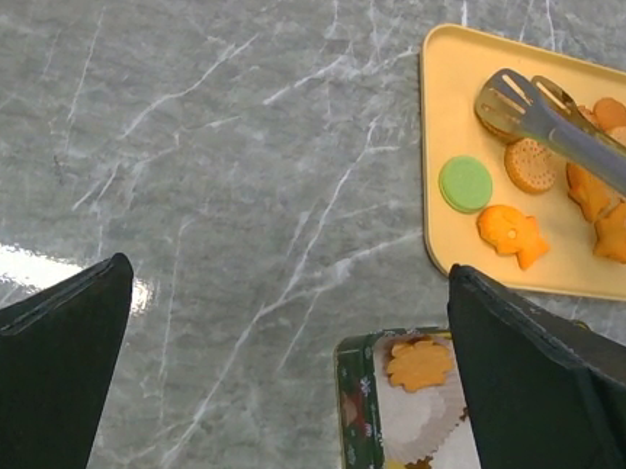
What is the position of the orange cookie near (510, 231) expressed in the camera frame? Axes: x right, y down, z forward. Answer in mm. (154, 19, 435)
